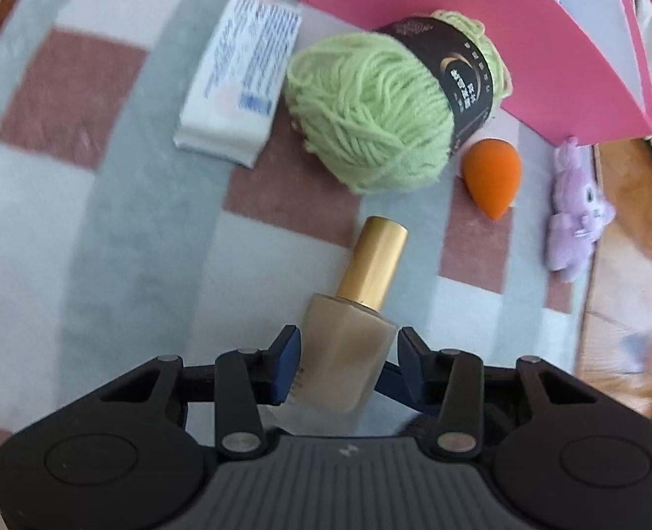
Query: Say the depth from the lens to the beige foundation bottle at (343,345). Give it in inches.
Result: Approximately 5.8 inches.
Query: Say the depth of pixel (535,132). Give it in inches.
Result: Approximately 10.7 inches.
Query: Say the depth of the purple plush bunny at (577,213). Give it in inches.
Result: Approximately 9.9 inches.
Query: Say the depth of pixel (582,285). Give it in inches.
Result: Approximately 12.1 inches.
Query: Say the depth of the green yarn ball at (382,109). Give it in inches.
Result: Approximately 5.0 inches.
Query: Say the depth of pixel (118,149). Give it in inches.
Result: Approximately 5.6 inches.
